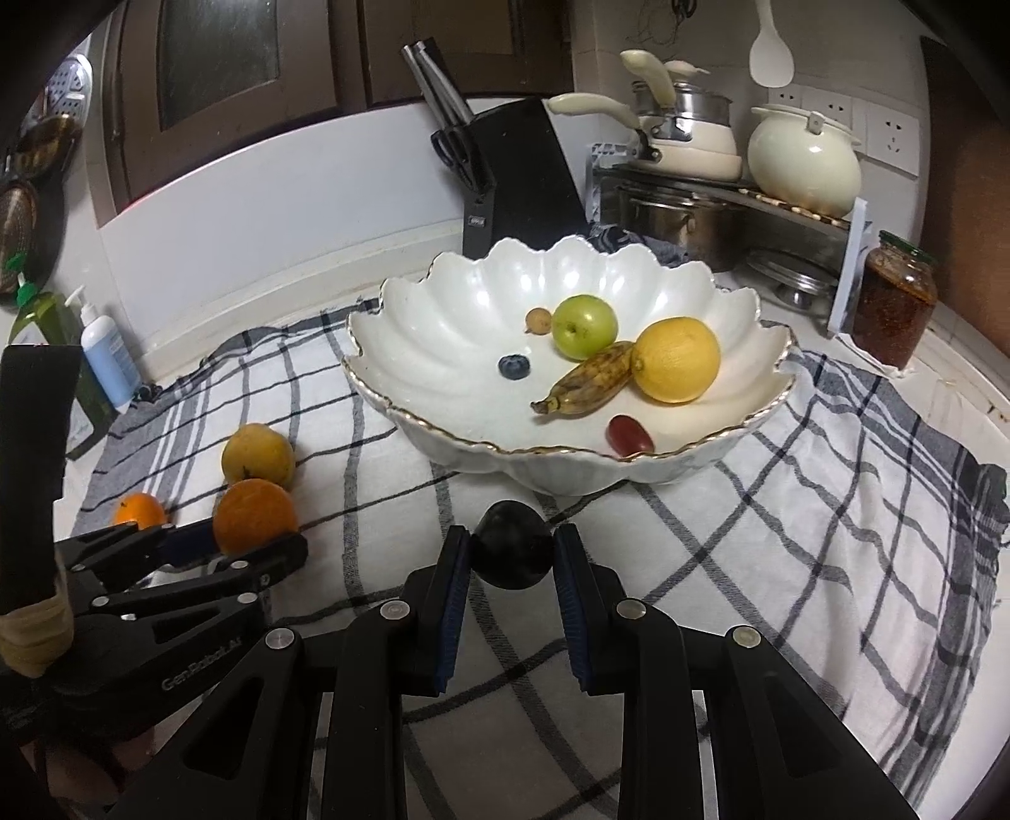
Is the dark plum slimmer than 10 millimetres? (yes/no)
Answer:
No.
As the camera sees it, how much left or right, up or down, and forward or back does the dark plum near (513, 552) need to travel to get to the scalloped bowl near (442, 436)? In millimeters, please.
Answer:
26 to the left, 35 up and 33 forward
